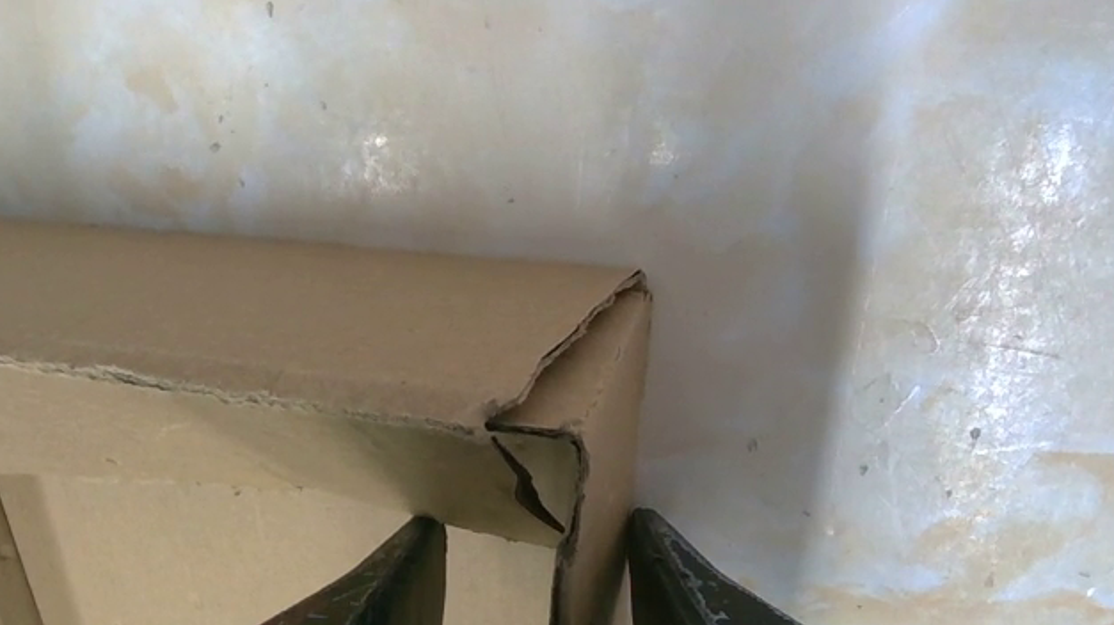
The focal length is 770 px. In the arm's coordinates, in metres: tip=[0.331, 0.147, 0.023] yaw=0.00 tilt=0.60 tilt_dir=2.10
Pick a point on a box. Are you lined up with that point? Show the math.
Box: pixel (135, 418)
Where the gripper would land if lowered straight down: (552, 509)
Error right in the image ≈ -0.054 m
Error up in the image ≈ 0.029 m
Image right, in the arm's axes = (cos(yaw), sin(yaw)) = (cos(0.00), sin(0.00)) = (1.000, 0.000)
Image up, in the arm's axes = (-sin(yaw), cos(yaw)) = (0.000, 1.000)
Move = error right · image right + error up · image up = -0.054 · (1.000, 0.000) + 0.029 · (0.000, 1.000) = (-0.054, 0.029) m
Goal = tip + move = (0.331, 0.147) + (-0.054, 0.029) = (0.277, 0.176) m
Length of the move = √((-0.054)² + 0.029²) = 0.061 m
Lined up (within 0.02 m)? 0.061 ≥ 0.02, so no
